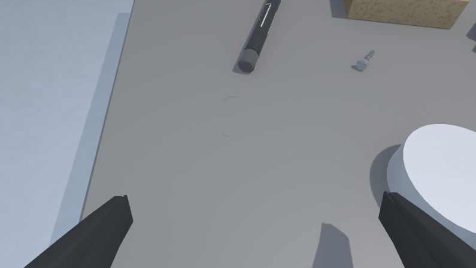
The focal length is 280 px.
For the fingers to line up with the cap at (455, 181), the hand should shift 8.3 centimetres right.
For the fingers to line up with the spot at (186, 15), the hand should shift 5.1 centimetres left.
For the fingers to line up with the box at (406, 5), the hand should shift 11.4 centimetres right.
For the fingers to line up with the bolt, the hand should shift 7.0 centimetres right.
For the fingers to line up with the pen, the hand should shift 0.4 centimetres right.
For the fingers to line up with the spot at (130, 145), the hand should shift 6.1 centimetres left.
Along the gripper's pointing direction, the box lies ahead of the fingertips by 14.7 centimetres.
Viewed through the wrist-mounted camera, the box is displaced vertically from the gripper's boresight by 6.6 centimetres up.
